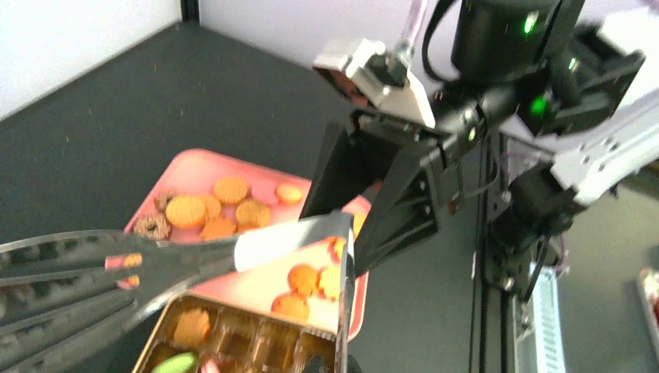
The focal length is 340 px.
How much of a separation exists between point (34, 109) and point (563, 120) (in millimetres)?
673

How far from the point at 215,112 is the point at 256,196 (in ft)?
0.651

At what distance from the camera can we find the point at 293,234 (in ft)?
0.721

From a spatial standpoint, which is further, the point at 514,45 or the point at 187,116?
the point at 187,116

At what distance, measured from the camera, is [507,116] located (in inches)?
10.77

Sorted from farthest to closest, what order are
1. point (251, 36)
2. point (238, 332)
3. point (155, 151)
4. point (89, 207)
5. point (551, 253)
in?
point (251, 36)
point (551, 253)
point (155, 151)
point (89, 207)
point (238, 332)

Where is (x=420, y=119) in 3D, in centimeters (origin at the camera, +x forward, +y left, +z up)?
(22.5, -5.9, 4.7)

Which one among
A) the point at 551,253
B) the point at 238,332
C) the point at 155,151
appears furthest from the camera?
the point at 551,253

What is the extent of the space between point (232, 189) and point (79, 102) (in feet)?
0.970

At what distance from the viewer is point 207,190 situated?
47.8cm

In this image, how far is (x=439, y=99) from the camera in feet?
0.833

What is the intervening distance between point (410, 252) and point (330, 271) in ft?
0.438

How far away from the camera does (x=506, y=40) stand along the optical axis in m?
0.220

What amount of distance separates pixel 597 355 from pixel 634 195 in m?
0.437

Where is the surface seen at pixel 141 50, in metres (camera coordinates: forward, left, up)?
(0.643, 0.367, 0.265)

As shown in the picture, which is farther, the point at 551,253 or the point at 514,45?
the point at 551,253

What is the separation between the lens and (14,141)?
1.503 ft

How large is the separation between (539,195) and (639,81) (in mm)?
223

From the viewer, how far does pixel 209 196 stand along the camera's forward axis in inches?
18.18

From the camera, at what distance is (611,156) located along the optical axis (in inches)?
15.50

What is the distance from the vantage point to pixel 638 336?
19.25 inches

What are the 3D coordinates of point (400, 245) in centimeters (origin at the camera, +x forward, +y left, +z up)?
(22.4, -4.5, -3.7)

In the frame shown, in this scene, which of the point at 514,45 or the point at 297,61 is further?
the point at 297,61
